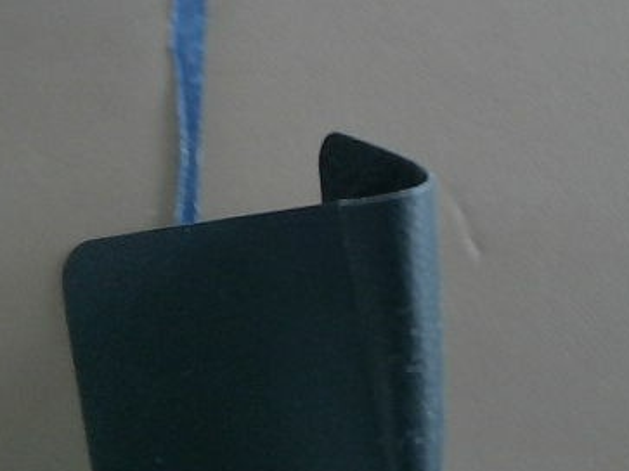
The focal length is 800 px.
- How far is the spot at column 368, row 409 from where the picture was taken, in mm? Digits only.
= 162
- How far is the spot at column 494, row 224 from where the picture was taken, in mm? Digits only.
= 199
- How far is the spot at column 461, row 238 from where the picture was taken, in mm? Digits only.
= 201
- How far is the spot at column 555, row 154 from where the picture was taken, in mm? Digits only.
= 193
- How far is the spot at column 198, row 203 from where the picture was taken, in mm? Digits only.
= 218
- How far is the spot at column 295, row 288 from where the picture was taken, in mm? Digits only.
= 166
